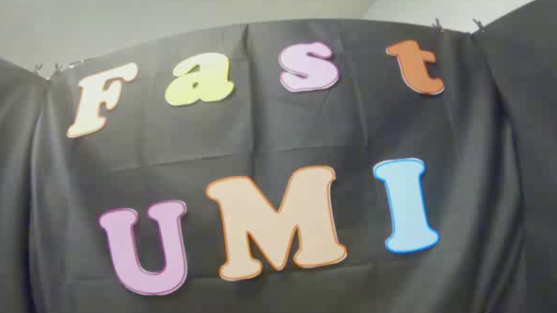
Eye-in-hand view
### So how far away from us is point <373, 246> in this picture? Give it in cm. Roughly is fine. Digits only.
84

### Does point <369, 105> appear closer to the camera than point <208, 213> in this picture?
No

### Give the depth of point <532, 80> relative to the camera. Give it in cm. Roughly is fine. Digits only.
80

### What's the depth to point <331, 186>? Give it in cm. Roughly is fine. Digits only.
91

